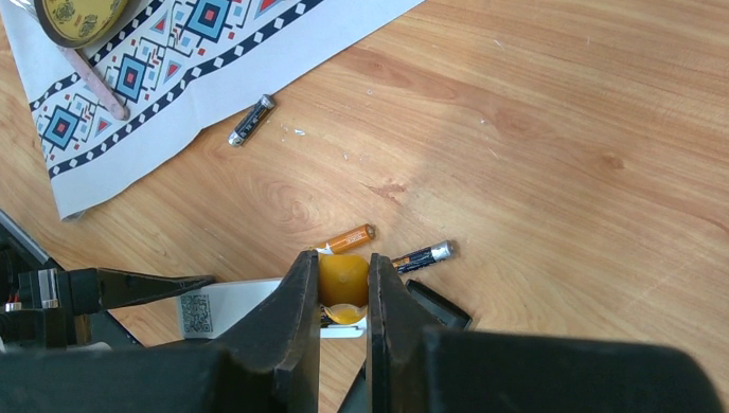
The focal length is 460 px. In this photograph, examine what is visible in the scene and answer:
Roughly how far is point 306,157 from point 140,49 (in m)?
0.186

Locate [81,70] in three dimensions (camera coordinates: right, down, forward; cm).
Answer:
(-24.5, -11.7, 37.8)

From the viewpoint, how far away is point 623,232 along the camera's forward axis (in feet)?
0.690

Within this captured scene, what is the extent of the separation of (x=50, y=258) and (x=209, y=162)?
0.746 ft

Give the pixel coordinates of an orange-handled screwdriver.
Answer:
(342, 279)

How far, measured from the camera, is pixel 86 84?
1.286ft

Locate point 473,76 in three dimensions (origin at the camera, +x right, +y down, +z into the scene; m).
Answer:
(0.057, -0.068, 0.242)

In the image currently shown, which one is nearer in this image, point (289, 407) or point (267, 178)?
point (289, 407)

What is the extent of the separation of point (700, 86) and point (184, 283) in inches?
11.42

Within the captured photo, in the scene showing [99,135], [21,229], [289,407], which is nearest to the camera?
[289,407]

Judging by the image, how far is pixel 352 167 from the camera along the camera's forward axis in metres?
0.273

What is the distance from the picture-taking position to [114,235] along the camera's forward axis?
0.376 m

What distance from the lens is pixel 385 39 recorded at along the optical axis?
264 mm

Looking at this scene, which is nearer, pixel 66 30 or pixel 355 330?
pixel 355 330

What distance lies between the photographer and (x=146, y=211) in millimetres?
357

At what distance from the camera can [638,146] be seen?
208 millimetres

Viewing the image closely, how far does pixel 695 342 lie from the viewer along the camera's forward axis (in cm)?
19.8

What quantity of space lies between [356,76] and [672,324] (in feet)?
0.662
